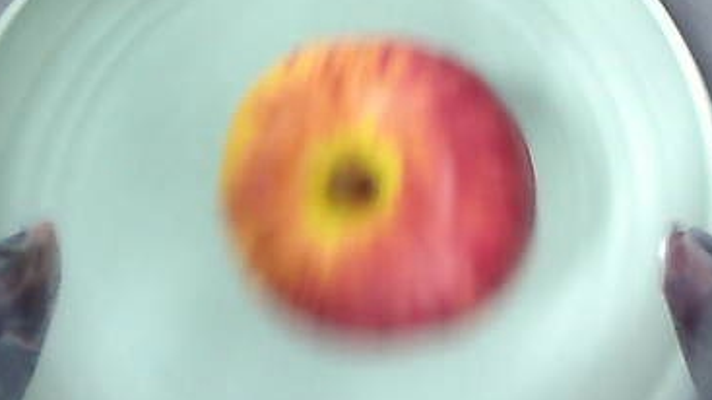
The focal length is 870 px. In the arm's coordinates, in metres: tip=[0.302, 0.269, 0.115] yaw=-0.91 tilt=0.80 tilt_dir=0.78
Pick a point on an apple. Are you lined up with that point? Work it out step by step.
Apple: at (379, 193)
Going straight down, the gripper lands at: (385, 292)
Offset right in the image ≈ -0.001 m
Offset up in the image ≈ 0.018 m
Image right, in the arm's axes = (cos(yaw), sin(yaw)) = (cos(-0.91), sin(-0.91)) = (0.614, -0.790)
Image up, in the arm's axes = (-sin(yaw), cos(yaw)) = (0.790, 0.614)
Move = offset right × image right + offset up × image up = -0.001 × (0.614, -0.790) + 0.018 × (0.790, 0.614) = (0.014, 0.012) m
New position = tip + move = (0.302, 0.269) + (0.014, 0.012) = (0.316, 0.281) m
Length of the move = √(0.014² + 0.012²) = 0.018 m
Lined up (within 0.02 m)? 0.018 < 0.02, so yes
